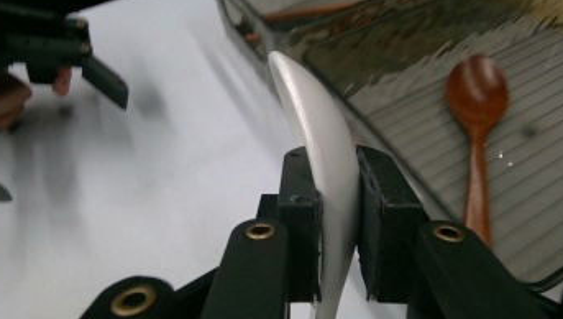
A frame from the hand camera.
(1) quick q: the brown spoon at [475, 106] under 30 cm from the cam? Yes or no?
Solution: Yes.
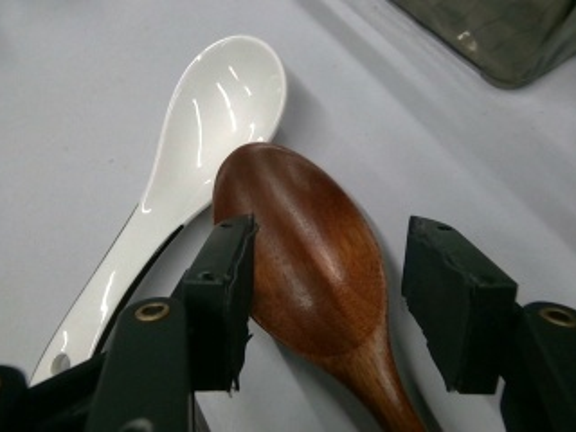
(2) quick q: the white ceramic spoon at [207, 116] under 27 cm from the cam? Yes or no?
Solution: Yes.
